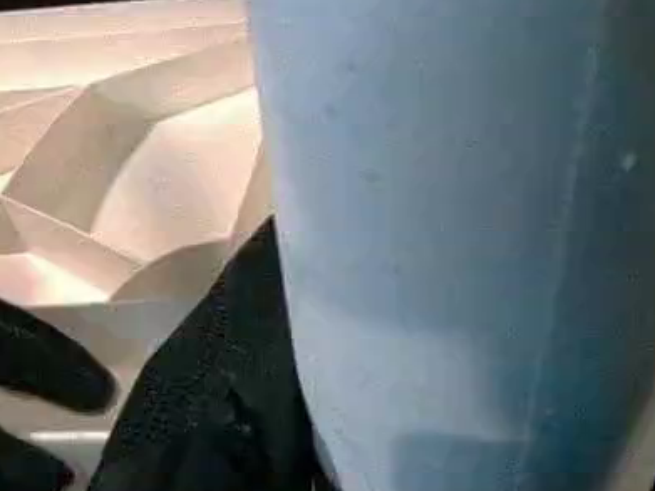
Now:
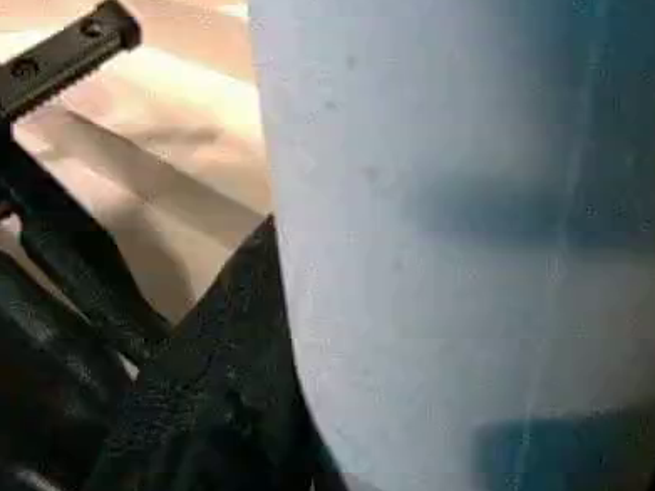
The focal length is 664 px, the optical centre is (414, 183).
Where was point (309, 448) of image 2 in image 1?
on the gripper
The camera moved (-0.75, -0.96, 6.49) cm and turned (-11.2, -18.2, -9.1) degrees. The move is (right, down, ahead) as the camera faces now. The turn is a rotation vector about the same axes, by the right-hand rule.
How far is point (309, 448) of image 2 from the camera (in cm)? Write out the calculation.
In image 1: it moves with the camera, so can't triangulate
Estimated depth ≈ 7.5 cm
